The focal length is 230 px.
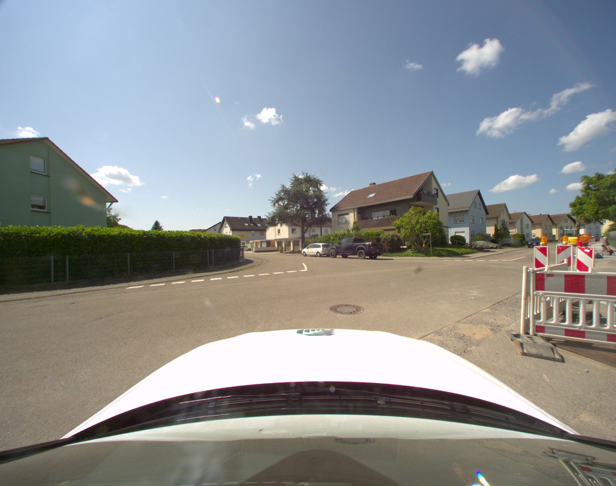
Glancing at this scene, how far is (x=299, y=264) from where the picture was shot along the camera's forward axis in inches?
641

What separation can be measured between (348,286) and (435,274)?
164 inches

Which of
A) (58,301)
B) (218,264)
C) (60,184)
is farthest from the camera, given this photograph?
(60,184)

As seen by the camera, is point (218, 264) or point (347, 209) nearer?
point (218, 264)

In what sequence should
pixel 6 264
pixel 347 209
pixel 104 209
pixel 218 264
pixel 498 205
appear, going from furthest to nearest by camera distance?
pixel 498 205 > pixel 347 209 > pixel 104 209 > pixel 218 264 > pixel 6 264

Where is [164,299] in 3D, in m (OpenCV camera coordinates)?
(-4.05, 1.58, 6.31)

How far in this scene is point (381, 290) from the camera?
6781mm

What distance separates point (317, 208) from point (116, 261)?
27257 mm

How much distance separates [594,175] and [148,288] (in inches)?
1607

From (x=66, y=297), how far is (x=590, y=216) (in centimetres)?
3806

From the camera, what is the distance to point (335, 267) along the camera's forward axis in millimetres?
13402

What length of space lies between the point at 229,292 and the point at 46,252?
8.93 meters

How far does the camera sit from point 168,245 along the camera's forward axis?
13.3 metres

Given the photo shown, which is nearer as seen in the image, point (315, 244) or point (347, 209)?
point (315, 244)

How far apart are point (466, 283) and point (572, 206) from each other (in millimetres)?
28520

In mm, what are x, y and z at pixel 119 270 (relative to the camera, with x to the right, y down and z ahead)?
(-9611, 1420, 11492)

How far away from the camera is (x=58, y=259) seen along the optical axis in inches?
382

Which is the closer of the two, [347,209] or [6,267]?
[6,267]

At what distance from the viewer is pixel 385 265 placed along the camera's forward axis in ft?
44.6

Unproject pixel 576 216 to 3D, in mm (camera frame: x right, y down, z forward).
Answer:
(27640, -2647, 24145)

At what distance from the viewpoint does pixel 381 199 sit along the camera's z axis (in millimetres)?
30640

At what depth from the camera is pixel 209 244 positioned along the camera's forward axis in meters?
15.9

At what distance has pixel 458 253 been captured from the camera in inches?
899
